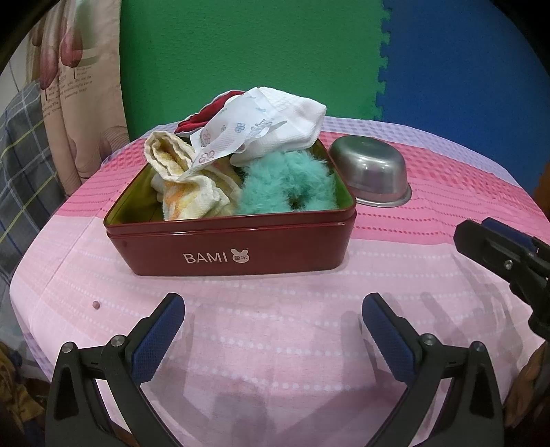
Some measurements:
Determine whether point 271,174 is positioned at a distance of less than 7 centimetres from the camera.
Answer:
no
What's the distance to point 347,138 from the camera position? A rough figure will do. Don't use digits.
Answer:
twenty-three centimetres
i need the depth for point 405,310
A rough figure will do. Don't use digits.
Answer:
twelve centimetres
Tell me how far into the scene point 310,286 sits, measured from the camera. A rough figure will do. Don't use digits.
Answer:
fourteen centimetres
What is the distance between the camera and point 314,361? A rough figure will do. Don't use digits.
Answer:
ten centimetres
